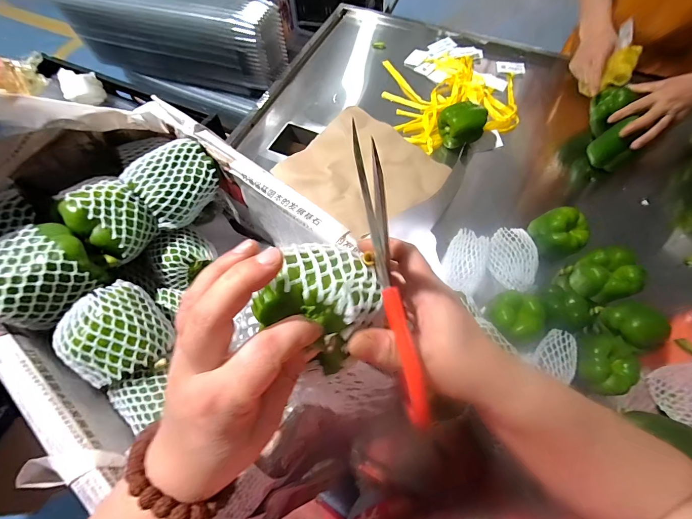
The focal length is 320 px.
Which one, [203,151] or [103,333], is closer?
[103,333]

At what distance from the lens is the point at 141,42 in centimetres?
90.6

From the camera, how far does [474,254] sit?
0.586 metres

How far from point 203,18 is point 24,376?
849 millimetres

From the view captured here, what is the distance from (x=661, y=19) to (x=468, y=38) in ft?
1.436

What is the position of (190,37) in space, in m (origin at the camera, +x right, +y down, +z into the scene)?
(-0.414, -0.591, 0.852)

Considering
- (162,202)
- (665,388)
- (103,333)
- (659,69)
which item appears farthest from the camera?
(659,69)

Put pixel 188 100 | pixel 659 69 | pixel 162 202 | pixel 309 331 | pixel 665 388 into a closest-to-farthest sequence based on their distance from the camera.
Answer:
pixel 309 331
pixel 162 202
pixel 665 388
pixel 659 69
pixel 188 100

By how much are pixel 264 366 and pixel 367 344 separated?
6.7 cm

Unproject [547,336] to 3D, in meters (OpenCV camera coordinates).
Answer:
(0.316, 0.120, 0.500)

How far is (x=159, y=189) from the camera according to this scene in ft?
1.421

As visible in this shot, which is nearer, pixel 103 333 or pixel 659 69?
pixel 103 333

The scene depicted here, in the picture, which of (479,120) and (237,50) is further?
(237,50)

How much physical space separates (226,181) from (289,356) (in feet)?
1.362

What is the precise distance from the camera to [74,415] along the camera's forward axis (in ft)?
1.044

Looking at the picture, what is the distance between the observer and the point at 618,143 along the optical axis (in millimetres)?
645

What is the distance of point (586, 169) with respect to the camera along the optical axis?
730 mm

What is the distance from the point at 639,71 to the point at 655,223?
1.519 feet

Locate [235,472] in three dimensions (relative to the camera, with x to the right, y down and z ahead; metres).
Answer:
(-0.062, 0.120, 0.182)

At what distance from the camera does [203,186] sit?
0.462m

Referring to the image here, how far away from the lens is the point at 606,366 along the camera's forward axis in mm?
483

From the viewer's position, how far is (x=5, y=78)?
0.741 metres

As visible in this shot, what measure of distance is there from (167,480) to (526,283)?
1.861 ft
